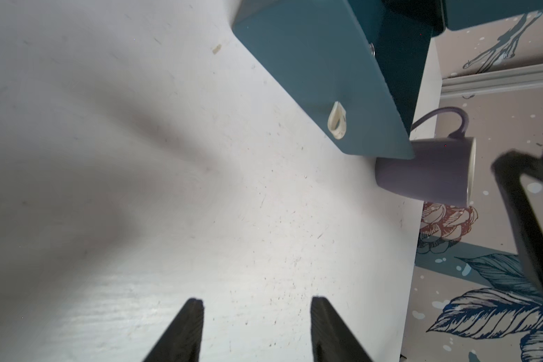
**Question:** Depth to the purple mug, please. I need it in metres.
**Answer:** 0.280

